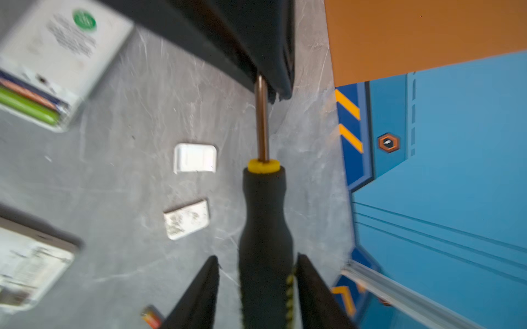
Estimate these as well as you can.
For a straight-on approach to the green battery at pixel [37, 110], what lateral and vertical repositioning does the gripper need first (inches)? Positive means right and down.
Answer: -7.2, -2.1
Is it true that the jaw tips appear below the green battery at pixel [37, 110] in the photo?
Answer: yes
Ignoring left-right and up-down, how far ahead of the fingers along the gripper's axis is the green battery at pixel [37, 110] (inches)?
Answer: 3.8
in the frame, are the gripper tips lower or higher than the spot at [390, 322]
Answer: higher
